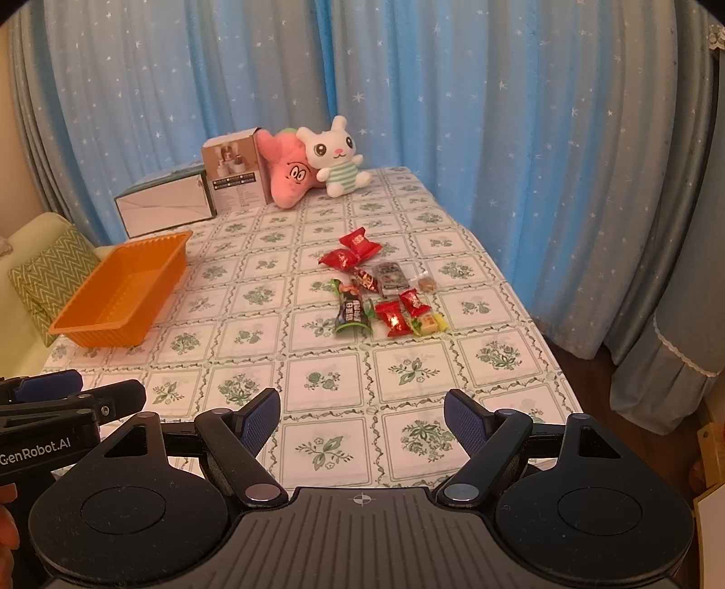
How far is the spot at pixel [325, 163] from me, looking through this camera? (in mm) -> 708 millimeters from the camera.
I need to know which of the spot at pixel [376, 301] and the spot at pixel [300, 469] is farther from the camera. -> It would be the spot at pixel [376, 301].
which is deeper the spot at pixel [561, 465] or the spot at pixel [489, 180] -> I'd go with the spot at pixel [489, 180].
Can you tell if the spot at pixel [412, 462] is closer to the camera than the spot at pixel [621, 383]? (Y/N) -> Y
